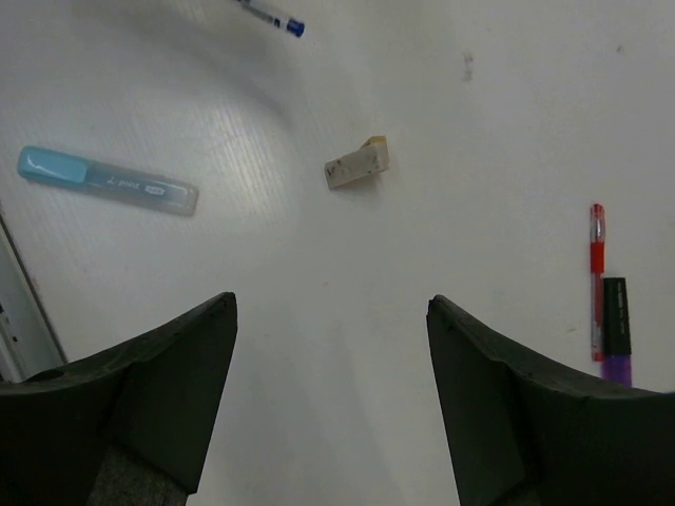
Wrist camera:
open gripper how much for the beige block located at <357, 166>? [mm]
22 millimeters
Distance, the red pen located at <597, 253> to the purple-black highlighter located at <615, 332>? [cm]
7.6 centimeters
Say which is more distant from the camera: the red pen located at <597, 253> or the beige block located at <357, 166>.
the red pen
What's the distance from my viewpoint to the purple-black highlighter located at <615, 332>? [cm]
38.5 centimeters
